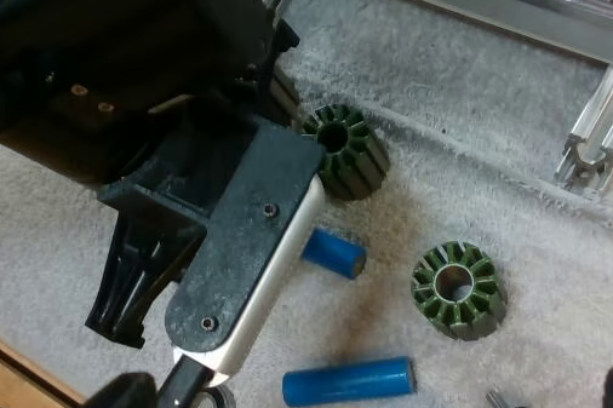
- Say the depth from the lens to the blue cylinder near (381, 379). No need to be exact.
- Measured from the camera, the blue cylinder near (381, 379) is 0.35 metres away.
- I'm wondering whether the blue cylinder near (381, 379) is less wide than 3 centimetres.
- yes
